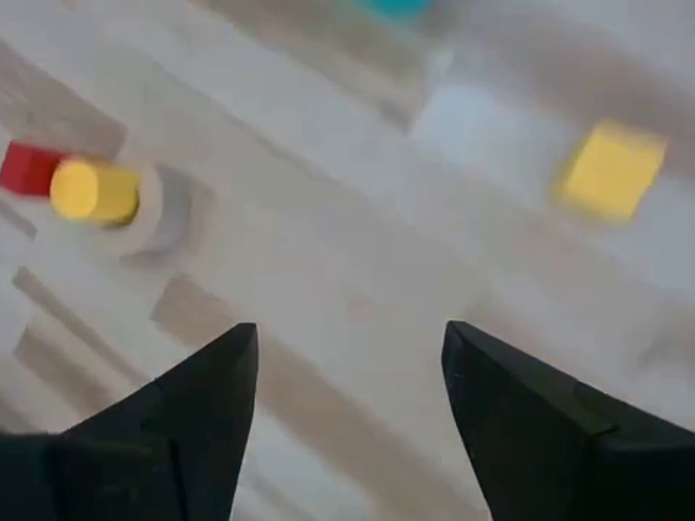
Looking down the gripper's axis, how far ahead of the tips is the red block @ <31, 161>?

13.7 centimetres

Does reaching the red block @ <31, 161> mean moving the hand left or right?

left

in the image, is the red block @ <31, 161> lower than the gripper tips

no

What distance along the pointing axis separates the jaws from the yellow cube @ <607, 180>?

10.8 centimetres

